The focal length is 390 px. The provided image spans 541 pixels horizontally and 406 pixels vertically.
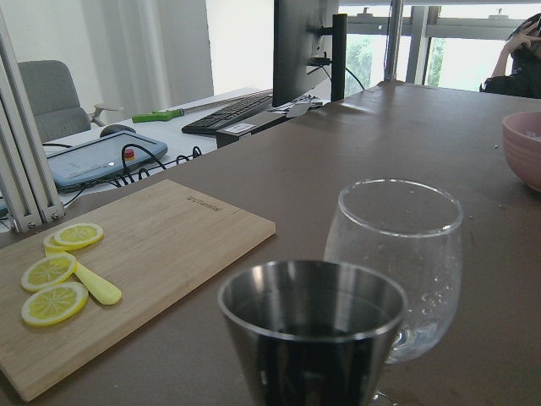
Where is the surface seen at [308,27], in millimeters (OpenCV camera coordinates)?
(102, -479, 1060)

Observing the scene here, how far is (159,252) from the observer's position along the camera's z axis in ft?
1.57

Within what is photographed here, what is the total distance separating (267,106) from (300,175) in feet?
2.68

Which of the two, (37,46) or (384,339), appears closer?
(384,339)

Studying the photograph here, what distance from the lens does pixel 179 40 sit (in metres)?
2.37

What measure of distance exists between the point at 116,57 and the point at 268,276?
2.77 meters

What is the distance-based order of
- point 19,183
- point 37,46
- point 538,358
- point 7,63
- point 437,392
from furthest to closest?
point 37,46, point 19,183, point 7,63, point 538,358, point 437,392

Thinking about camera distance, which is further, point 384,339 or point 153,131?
point 153,131

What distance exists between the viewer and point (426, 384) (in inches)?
12.97

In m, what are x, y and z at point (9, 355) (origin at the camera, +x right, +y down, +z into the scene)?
(-0.231, 0.133, 0.345)

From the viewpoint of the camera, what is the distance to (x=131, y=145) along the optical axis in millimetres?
1012

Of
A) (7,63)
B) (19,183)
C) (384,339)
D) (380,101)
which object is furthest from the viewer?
(380,101)

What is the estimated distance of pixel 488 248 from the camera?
1.628 feet

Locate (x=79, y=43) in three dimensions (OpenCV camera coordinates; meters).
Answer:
(-1.159, -0.977, 2.367)

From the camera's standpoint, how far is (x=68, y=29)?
2.29 meters

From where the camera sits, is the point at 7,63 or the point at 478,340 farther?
the point at 7,63

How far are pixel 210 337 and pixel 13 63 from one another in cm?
41.2

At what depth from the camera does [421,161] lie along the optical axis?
2.454 ft

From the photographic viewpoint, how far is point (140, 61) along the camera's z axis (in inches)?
101.94

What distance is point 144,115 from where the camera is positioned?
1398 mm

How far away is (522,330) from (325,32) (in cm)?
99.0

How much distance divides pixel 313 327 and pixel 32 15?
257.9cm

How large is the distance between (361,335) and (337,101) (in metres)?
1.06
